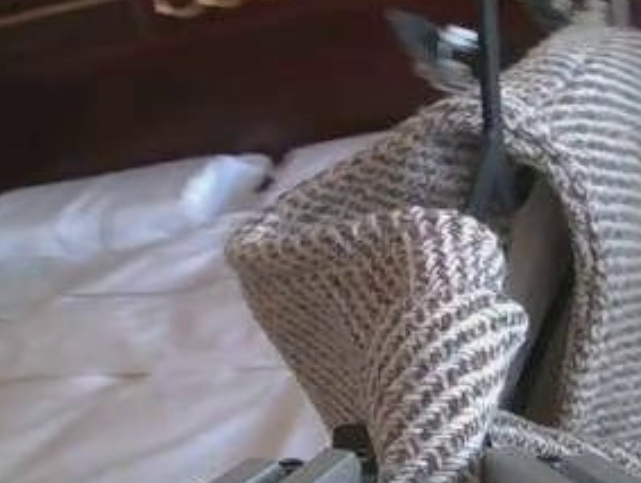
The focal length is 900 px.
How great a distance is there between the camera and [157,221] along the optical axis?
1941mm

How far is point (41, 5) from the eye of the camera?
223.1 centimetres

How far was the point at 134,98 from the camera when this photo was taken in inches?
89.20

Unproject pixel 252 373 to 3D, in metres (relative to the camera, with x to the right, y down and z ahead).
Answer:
(-0.088, 0.172, 1.175)

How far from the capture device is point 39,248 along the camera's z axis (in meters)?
2.013

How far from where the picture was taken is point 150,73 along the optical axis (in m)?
2.230

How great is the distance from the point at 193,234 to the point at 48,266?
340mm

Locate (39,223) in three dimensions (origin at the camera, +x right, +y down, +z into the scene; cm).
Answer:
(-63.9, -4.1, 206.1)

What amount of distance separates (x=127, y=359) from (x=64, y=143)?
1.232 metres

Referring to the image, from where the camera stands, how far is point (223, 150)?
2260 mm

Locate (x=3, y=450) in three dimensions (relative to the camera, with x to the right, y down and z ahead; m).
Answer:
(-0.395, 0.261, 1.130)

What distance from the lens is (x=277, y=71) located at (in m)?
2.149

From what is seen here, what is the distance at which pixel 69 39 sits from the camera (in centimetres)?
224.7

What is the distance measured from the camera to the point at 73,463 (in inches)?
41.56
